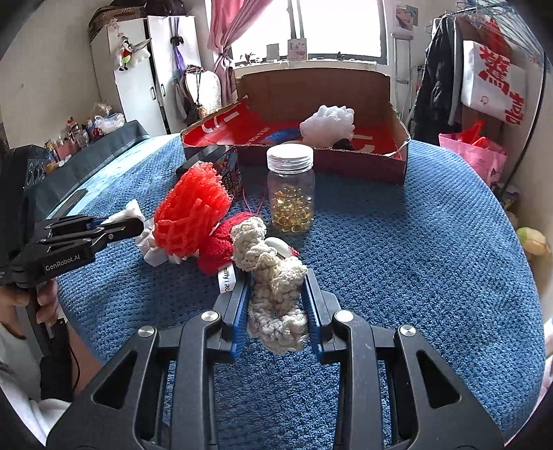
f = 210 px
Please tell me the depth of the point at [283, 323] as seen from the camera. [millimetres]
89 millimetres
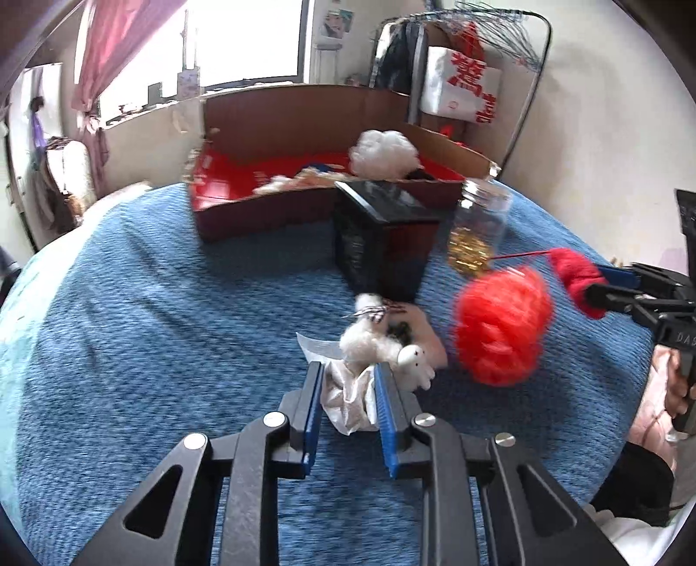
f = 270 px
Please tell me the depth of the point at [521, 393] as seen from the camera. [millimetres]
135 millimetres
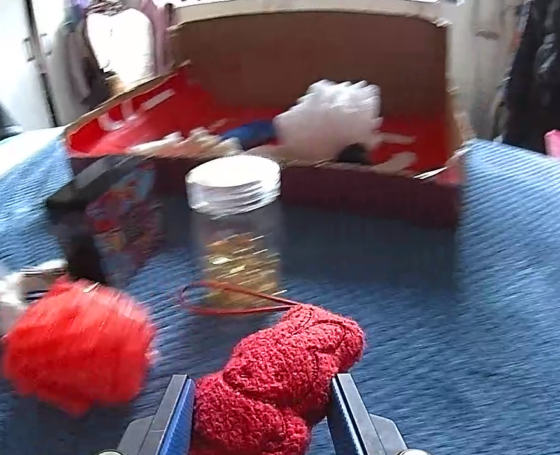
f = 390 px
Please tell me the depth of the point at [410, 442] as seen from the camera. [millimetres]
143 millimetres
